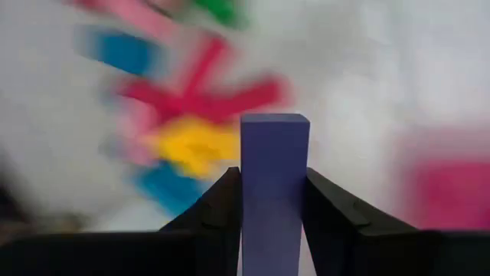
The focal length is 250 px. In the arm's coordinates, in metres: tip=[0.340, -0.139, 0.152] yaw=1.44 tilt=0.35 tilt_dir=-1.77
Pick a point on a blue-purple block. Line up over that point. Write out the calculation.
Blue-purple block: at (274, 184)
Spot straight below the gripper: (268, 181)
Offset right in the picture ≈ 0.005 m
Offset up in the picture ≈ 0.007 m
Picture right, in the arm's axes = (cos(yaw), sin(yaw)) = (cos(1.44), sin(1.44)) = (0.130, 0.991)
Picture up, in the arm's axes = (-sin(yaw), cos(yaw)) = (-0.991, 0.130)
Move = offset right × picture right + offset up × picture up = 0.005 × (0.130, 0.991) + 0.007 × (-0.991, 0.130) = (-0.006, 0.006) m
New position = tip + move = (0.340, -0.139) + (-0.006, 0.006) = (0.334, -0.133) m
Length of the move = √((-0.006)² + 0.006²) = 0.008 m
Lined up already (within 0.02 m)? 0.008 < 0.02, so yes
